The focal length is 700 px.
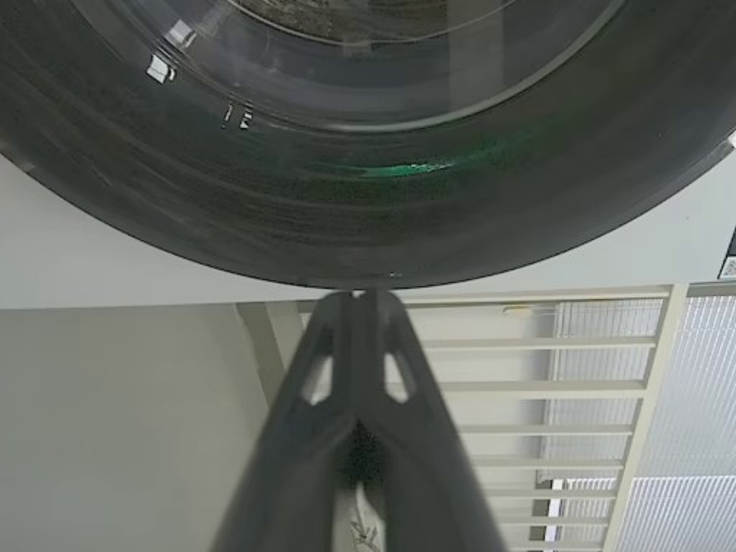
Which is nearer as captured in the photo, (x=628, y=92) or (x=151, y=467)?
(x=628, y=92)

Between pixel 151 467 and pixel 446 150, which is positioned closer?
pixel 446 150

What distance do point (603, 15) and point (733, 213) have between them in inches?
7.49

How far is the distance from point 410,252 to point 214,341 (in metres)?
1.29

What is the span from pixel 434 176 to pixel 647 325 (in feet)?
5.45

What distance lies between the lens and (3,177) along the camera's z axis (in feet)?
1.53

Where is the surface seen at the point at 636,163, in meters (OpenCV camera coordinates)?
(0.151, -0.063, 0.394)

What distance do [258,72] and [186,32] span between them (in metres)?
0.05

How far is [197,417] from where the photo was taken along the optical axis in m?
1.50

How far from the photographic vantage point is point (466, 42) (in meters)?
0.40

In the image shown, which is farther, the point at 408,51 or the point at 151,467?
the point at 151,467

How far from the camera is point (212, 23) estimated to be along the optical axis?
1.367 feet

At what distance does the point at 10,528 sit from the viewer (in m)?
0.83

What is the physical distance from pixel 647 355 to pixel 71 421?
1543mm

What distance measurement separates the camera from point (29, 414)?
884 millimetres

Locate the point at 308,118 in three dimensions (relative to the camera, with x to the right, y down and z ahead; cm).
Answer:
(-3.5, -9.5, 42.4)

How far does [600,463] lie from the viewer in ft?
7.76

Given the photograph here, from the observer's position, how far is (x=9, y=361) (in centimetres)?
84.4

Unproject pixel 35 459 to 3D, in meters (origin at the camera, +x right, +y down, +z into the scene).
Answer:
(-0.422, 0.235, 0.892)

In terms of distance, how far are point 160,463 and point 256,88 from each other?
1019 millimetres

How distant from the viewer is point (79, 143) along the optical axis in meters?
0.40
